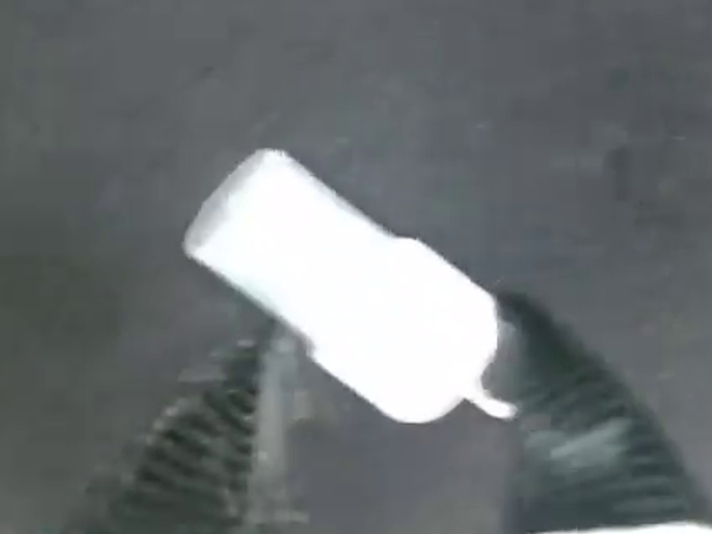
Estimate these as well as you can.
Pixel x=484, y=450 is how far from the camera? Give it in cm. 15.0 cm
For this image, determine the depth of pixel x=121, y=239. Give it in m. 0.108 m
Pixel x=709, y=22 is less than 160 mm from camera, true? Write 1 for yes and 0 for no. 1
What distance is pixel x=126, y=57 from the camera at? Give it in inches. 3.6 in
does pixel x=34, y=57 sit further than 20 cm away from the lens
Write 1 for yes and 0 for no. 0
